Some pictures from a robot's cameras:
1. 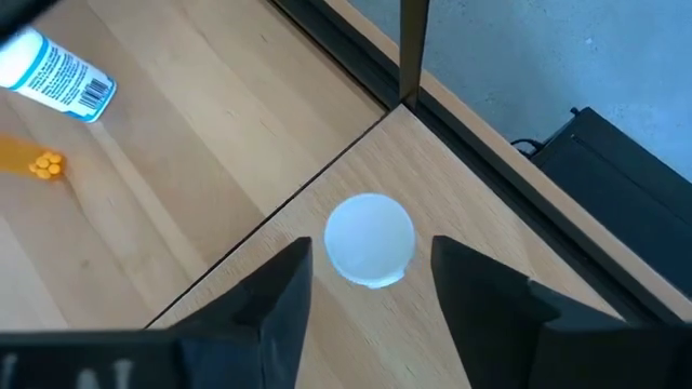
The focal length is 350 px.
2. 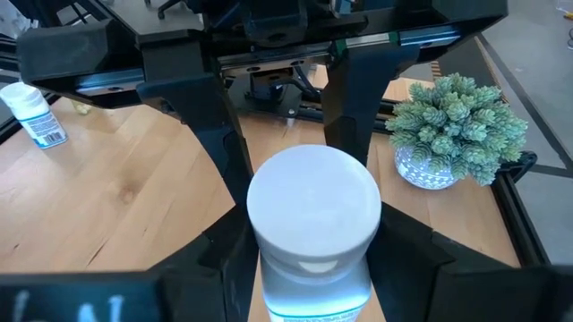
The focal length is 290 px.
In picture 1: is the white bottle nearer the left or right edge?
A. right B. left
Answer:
B. left
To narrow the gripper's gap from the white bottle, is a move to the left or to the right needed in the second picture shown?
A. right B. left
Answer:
B. left
